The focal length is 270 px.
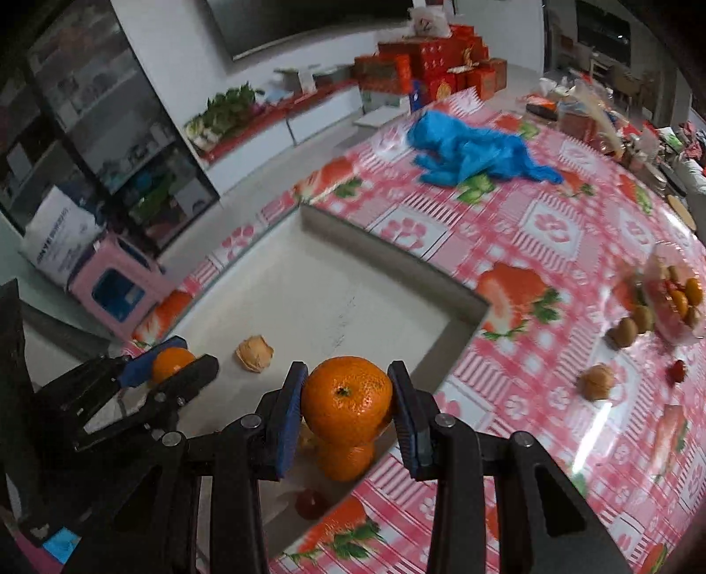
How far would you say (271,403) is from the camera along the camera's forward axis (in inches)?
3.44

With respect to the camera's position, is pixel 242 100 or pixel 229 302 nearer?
pixel 229 302

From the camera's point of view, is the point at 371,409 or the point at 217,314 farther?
the point at 217,314

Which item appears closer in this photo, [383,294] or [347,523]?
[347,523]

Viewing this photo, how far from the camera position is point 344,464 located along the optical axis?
13.9cm

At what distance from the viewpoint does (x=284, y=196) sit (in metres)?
0.28

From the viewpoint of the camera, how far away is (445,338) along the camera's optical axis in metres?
0.20

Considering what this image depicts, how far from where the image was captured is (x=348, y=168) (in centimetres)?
31.2

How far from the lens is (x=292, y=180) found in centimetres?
132.0

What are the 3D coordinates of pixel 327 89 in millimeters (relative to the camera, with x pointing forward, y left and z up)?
(1345, 119, 1359)

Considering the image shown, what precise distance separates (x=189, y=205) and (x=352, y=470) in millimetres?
1528

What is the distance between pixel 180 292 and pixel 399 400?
25.6 centimetres

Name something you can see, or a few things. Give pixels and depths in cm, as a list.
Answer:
- orange (345,462): 13.9 cm
- tray (393,270): 23.4 cm

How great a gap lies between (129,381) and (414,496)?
0.21 meters

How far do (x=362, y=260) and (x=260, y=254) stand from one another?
10.6 centimetres

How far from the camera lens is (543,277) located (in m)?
0.21

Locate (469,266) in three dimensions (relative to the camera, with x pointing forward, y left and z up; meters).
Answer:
(0.232, -0.115, 0.033)

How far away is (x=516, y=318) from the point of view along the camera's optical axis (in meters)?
0.20
